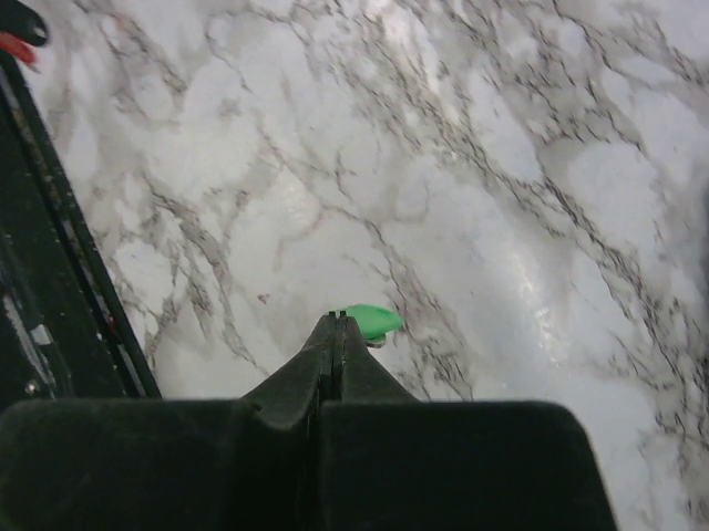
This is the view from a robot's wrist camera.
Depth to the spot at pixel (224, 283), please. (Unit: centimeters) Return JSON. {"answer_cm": 30.3}
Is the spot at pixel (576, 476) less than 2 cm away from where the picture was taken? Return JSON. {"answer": false}
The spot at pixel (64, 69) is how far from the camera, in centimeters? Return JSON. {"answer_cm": 31.7}
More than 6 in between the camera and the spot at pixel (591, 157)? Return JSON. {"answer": true}
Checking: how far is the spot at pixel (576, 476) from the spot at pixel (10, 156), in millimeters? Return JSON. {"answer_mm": 431}
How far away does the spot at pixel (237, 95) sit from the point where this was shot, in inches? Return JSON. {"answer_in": 11.4}
